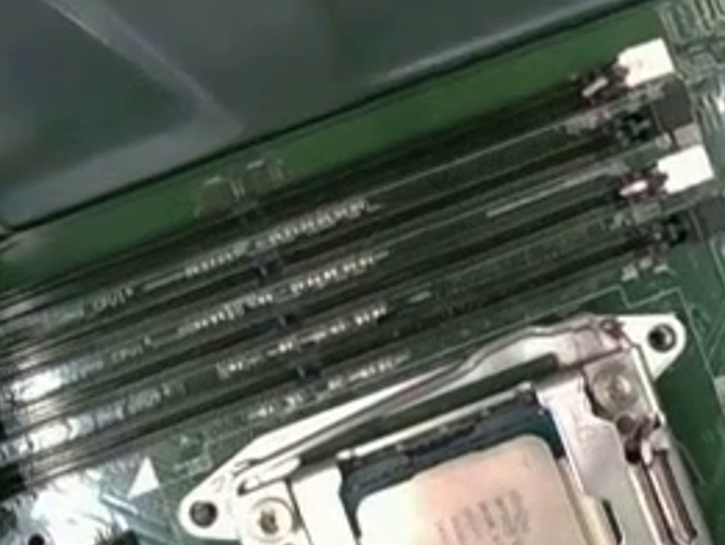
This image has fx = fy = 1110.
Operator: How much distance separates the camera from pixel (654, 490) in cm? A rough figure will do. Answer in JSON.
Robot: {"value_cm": 20}
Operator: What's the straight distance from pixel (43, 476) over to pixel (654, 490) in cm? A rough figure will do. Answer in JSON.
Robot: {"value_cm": 12}
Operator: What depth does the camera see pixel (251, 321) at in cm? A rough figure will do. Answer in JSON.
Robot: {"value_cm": 21}
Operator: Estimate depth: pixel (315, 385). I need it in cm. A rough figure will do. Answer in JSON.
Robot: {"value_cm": 21}
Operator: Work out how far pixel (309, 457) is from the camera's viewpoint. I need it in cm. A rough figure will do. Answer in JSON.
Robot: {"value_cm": 21}
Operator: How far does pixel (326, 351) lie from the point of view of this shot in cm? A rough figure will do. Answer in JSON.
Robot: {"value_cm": 21}
